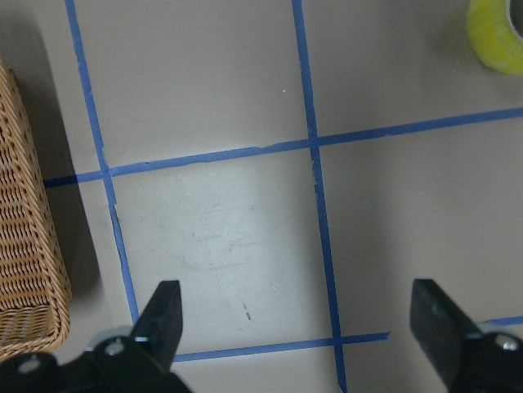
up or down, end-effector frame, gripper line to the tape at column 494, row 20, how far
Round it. 6 inches up
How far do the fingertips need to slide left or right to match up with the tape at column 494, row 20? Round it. 7 inches right
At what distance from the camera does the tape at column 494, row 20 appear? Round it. about 14 inches
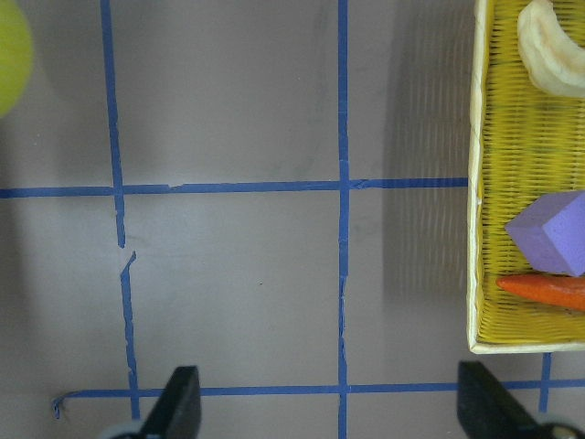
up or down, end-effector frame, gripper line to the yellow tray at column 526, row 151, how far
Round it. 4 inches up
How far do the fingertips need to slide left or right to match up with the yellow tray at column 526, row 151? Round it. 9 inches right
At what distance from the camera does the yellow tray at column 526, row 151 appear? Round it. about 18 inches
